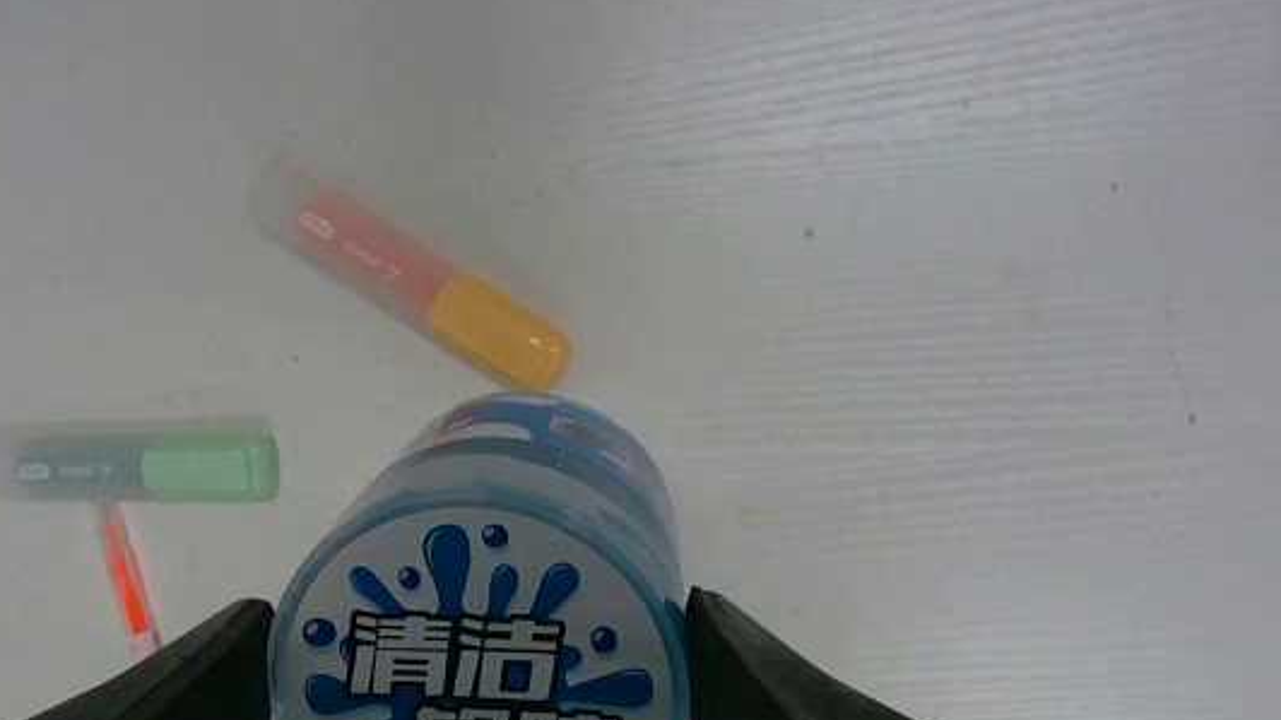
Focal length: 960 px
Operator: Is the orange-capped marker at pixel (x=309, y=215) more than 5.2 cm in width? (yes/no)
Robot: No.
Operator: how long is the orange-capped marker at pixel (x=309, y=215) actually, not in the image
Measure in cm. Digits only.
Robot: 11.9
Operator: What's the distance from my viewpoint to the orange-capped marker at pixel (x=309, y=215) (cm)? Digits only.
Robot: 31.1
